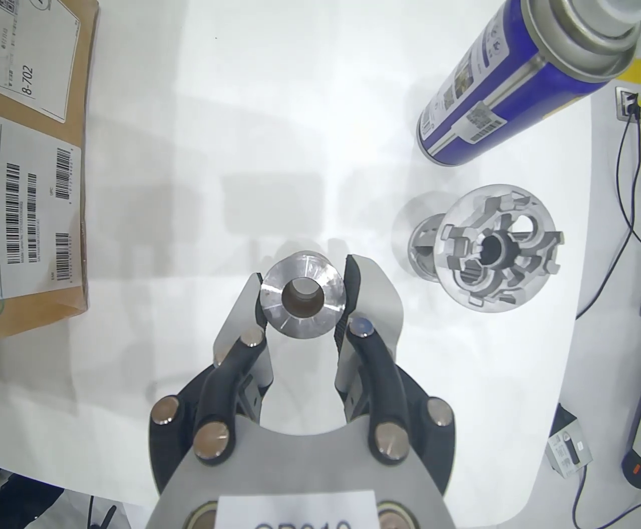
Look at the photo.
The actual distance between the surface at [274, 194] and the surface at [237, 20] is close to 0.120 m.
From the lens, the surface at [204, 287] is about 0.172 m away.
From the camera's viewpoint, the farther of the surface at [384, 355] and the surface at [274, 194] is the surface at [274, 194].
The surface at [237, 20] has a depth from the camera of 0.148 m.
Going straight from the surface at [50, 226] to the surface at [384, 355] covers 0.222 m.
The distance from the camera to the surface at [256, 228] comes out to 0.166 m.
The surface at [256, 228] lies at a distance from the surface at [379, 167] of about 0.092 m.
